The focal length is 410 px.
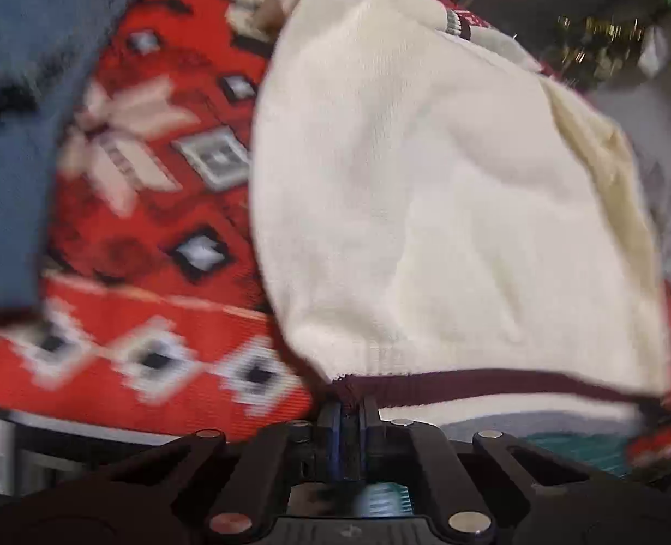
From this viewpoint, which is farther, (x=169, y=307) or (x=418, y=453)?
(x=169, y=307)

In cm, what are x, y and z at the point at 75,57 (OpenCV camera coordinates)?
(-12.3, -10.5, 14.3)

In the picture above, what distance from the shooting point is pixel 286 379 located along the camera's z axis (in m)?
0.17

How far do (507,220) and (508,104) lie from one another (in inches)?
4.30

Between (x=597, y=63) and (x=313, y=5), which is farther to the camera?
(x=597, y=63)

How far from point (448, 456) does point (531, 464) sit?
0.02 meters

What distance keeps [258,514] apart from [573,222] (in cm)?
33.1

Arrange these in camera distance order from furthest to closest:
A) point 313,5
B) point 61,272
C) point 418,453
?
point 313,5
point 61,272
point 418,453

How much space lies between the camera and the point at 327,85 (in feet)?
0.70

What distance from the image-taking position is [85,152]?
0.16 metres

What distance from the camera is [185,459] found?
0.08 meters

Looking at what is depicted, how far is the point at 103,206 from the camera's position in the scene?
15.4 centimetres

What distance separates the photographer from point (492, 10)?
1.43m

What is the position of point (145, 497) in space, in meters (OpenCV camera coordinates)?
(-0.035, 0.040, 0.059)

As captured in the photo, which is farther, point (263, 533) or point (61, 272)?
point (61, 272)

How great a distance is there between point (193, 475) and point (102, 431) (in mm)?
81

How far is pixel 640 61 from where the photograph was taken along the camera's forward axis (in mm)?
1056

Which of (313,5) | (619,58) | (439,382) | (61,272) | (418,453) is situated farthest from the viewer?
(619,58)

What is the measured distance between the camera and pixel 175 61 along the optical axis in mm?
197

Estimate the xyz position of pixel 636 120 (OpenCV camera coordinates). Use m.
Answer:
(1.162, -0.634, 1.189)

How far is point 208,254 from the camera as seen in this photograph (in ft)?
0.56

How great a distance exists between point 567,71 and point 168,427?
5.983ft

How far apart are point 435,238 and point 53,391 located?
0.668 feet
